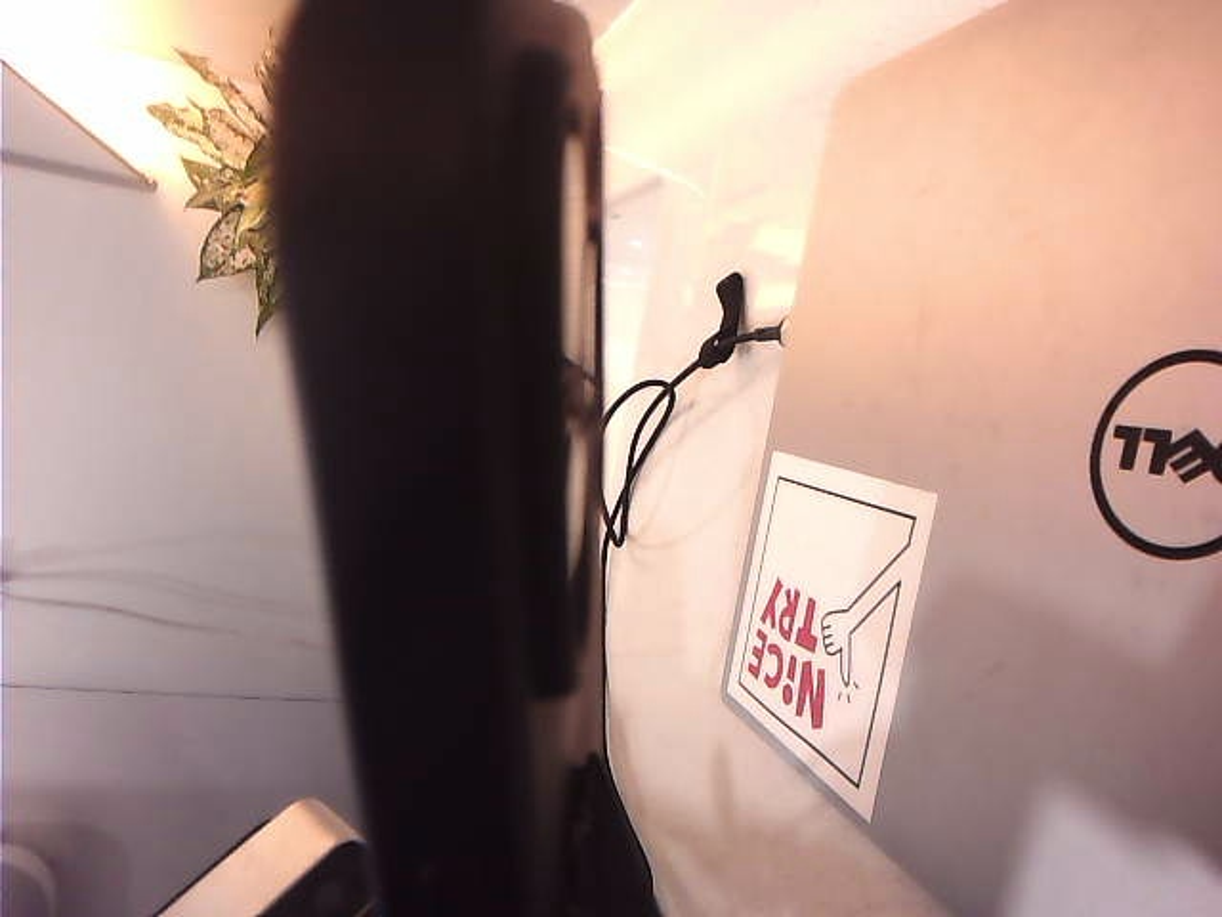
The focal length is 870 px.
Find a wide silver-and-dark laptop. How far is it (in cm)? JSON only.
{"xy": [1014, 285], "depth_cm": 21.1}
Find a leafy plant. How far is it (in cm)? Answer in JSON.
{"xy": [237, 211], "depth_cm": 100.6}
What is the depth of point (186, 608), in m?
0.922
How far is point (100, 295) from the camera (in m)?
0.954
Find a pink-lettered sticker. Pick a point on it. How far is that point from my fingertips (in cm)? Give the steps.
Where the fingertips would meet: at (540, 793), depth ≈ 9.6 cm
Pink-lettered sticker: at (823, 623), depth ≈ 26.7 cm
Ahead = object depth - fingertip depth = 26.7 - 9.6 = 17.1 cm
Right of the fingertips ≈ 7.1 cm
Down from the fingertips ≈ 1.4 cm
Total distance = sqrt(ahead^2 + right^2 + down^2) = sqrt(17.1^2 + 7.1^2 + 1.4^2) = 18.6 cm
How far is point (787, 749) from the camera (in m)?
0.277
